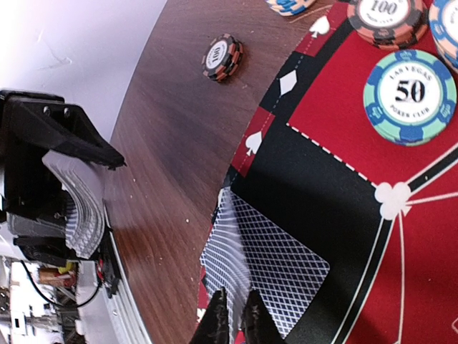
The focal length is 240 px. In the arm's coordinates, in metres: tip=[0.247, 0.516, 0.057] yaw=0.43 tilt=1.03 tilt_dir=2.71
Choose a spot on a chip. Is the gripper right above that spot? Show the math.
Chip: at (409, 89)
Spot straight below the gripper: (286, 287)
Offset right in the picture ≈ 0.078 m
Offset up in the picture ≈ 0.076 m
Picture right, in the arm's axes = (cos(yaw), sin(yaw)) = (cos(0.43), sin(0.43)) = (0.909, 0.417)
Picture up, in the arm's axes = (-sin(yaw), cos(yaw)) = (-0.417, 0.909)
Move = offset right · picture right + offset up · picture up = 0.078 · (0.909, 0.417) + 0.076 · (-0.417, 0.909) = (0.039, 0.102) m
Target = tip + move = (0.247, 0.516) + (0.039, 0.102) = (0.286, 0.618) m
Length of the move = √(0.039² + 0.102²) = 0.109 m
Lined up (within 0.02 m)? 0.109 ≥ 0.02, so no
